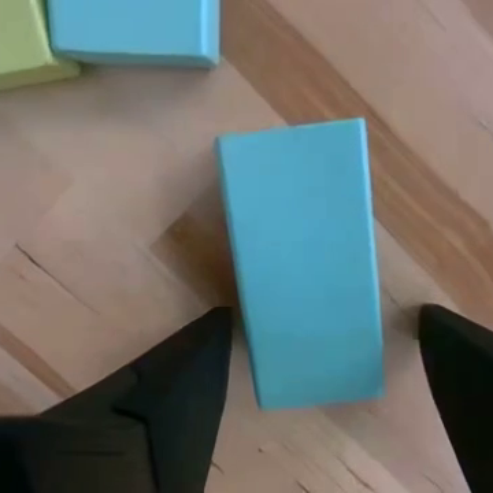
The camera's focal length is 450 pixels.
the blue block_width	3.0 centimeters
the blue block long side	6.0 centimeters
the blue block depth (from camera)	9.1 centimeters
